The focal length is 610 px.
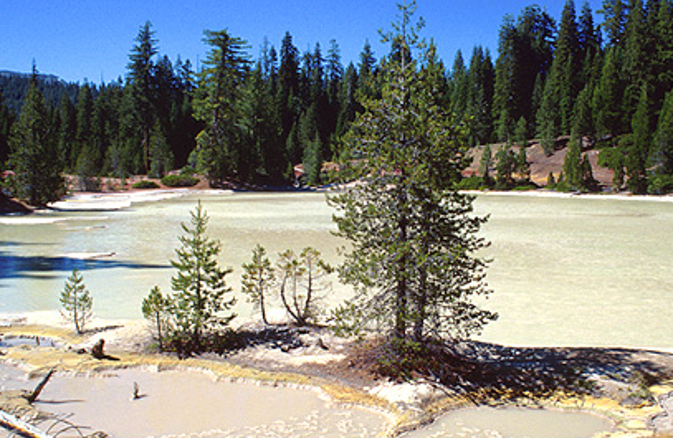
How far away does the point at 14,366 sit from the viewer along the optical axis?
10.7 metres

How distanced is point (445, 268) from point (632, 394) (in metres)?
3.60

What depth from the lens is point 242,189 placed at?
7968cm

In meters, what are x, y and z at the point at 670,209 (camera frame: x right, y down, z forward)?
(29.19, -0.85, 52.66)

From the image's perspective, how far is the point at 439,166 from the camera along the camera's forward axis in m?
10.3

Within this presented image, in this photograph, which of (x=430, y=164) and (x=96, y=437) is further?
(x=430, y=164)

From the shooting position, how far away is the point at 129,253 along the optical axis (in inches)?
1016

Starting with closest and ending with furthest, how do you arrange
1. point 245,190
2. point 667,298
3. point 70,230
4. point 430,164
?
point 430,164 → point 667,298 → point 70,230 → point 245,190

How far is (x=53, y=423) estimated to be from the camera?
8.09m

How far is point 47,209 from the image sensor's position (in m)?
52.0

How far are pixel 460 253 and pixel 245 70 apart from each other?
75151 mm

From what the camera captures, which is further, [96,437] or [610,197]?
[610,197]

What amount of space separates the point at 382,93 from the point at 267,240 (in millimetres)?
19337

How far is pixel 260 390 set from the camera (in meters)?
9.93

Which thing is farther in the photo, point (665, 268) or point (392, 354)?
point (665, 268)

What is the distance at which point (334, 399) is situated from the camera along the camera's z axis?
9475mm

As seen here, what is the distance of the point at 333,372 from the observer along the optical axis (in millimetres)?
10741

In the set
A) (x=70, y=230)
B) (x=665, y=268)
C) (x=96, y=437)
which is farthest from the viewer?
(x=70, y=230)

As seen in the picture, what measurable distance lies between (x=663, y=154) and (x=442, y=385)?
70128mm

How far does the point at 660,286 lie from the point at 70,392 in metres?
17.2

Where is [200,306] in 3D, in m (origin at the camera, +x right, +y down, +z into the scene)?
(-2.67, 1.74, 12.09)

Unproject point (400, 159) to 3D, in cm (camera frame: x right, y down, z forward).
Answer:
(109, -99, 1032)

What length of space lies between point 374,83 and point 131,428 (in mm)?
6816
